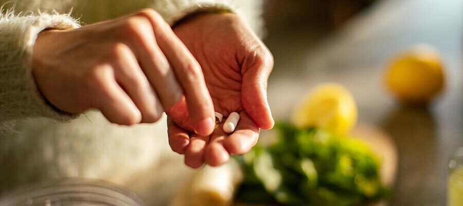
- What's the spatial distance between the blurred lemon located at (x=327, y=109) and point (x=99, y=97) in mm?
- approx. 449 millimetres
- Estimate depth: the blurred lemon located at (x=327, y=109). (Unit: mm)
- approx. 775 millimetres
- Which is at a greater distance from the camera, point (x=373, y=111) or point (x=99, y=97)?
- point (x=373, y=111)
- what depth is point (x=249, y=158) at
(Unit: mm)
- approx. 677 millimetres
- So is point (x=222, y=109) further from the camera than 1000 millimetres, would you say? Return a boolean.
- false
